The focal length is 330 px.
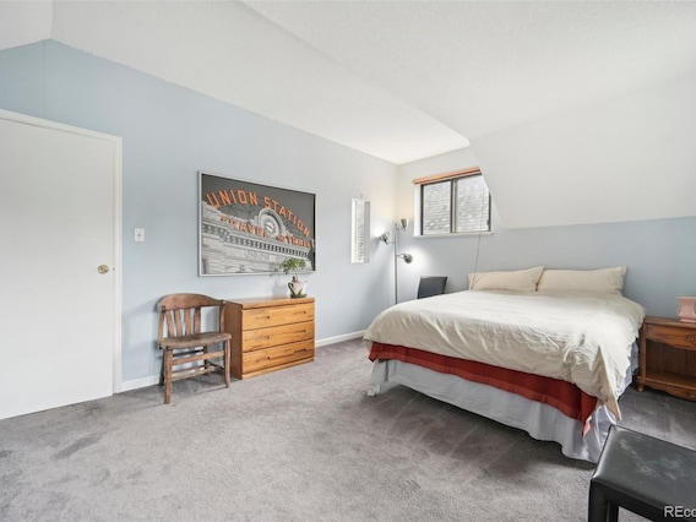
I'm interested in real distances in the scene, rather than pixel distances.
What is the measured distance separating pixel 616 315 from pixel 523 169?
174 centimetres

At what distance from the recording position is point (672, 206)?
2.92m

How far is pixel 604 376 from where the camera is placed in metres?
1.58

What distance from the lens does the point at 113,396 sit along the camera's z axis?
102 inches

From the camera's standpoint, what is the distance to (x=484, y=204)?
4303mm

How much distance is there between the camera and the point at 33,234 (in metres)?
2.30

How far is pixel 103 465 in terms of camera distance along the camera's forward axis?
5.64 ft

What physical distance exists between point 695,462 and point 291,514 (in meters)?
1.47

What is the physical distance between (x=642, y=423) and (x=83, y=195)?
14.0 feet

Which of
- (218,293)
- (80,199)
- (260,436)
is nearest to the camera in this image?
(260,436)

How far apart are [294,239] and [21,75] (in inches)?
96.0

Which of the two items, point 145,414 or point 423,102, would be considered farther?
point 423,102

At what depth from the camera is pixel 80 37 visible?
2.32 meters

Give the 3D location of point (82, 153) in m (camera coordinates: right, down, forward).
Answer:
(-1.98, -0.80, 2.47)

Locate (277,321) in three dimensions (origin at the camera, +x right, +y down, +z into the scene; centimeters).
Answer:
(-68, 59, 320)

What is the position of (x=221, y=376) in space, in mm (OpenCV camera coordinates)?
(-1167, 1069, 3041)

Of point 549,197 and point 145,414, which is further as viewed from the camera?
point 549,197

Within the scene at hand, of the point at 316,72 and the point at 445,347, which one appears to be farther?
the point at 316,72

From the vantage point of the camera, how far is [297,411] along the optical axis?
7.67 feet

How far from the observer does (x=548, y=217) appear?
3642 mm

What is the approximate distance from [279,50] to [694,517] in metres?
3.04

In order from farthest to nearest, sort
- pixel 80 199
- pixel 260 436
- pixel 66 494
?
pixel 80 199 > pixel 260 436 > pixel 66 494

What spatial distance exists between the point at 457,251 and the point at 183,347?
3.48m
